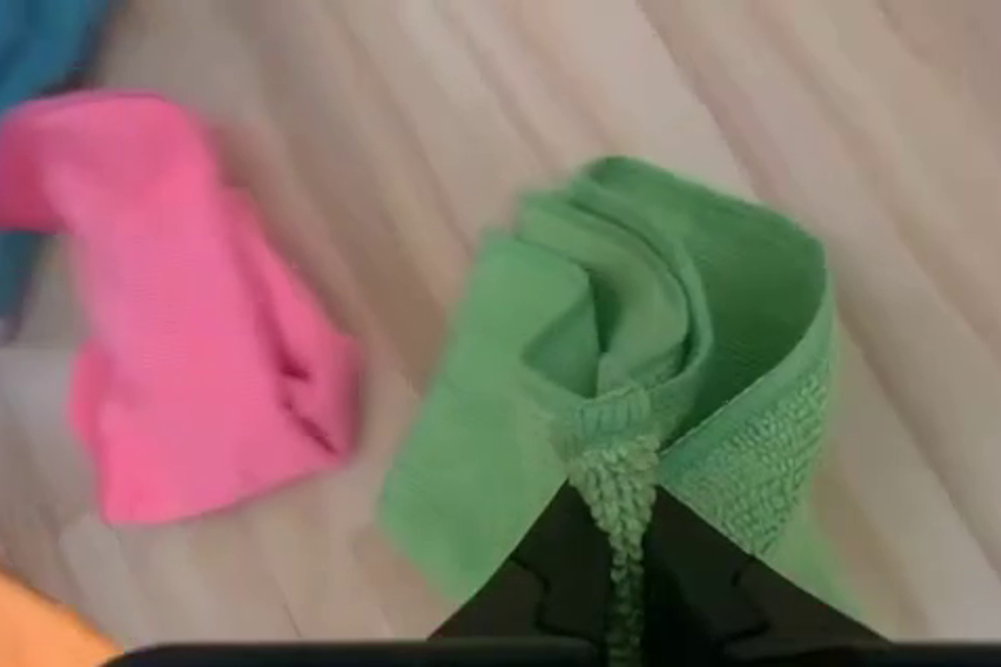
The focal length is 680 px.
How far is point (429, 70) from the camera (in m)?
0.253
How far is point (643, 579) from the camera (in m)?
0.085
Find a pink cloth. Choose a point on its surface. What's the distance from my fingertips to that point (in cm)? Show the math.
Where the fingertips would meet: pixel (618, 496), depth: about 10.9 cm
Pink cloth: pixel (217, 368), depth: about 26.3 cm
Ahead = object depth - fingertip depth = 26.3 - 10.9 = 15.4 cm
Right of the fingertips: about -14.1 cm
Down from the fingertips: about -2.3 cm
Total distance = sqrt(ahead^2 + right^2 + down^2) = sqrt(15.4^2 + (-14.1)^2 + (-2.3)^2) = 21.0 cm
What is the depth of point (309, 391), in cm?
25.7
